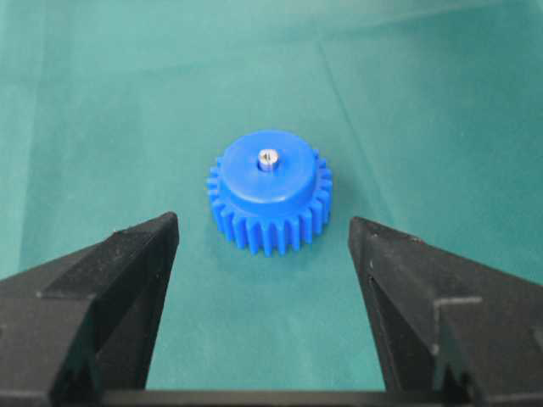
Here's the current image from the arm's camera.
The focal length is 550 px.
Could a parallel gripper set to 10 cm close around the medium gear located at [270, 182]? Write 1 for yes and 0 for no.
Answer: 1
